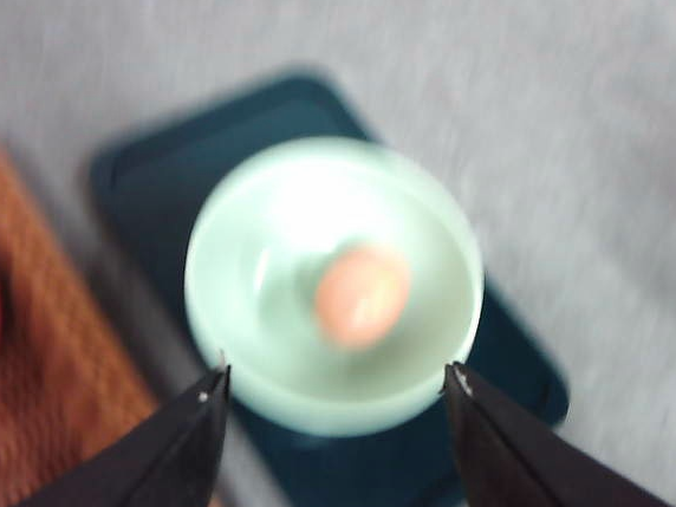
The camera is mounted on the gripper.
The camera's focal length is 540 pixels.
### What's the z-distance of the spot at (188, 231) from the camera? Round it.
Looks like 30 centimeters.

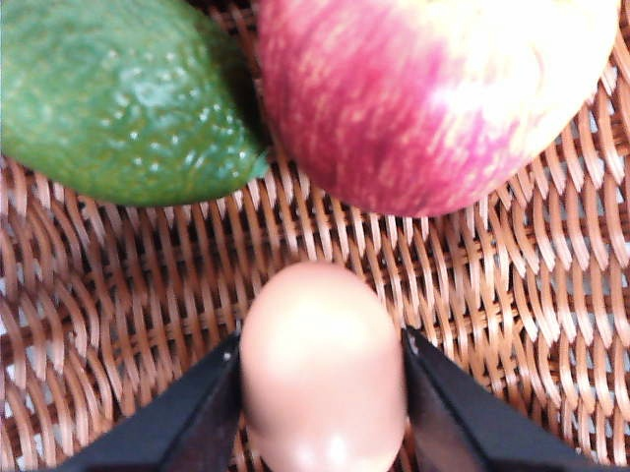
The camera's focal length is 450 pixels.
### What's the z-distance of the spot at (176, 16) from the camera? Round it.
Looks like 9 centimeters.

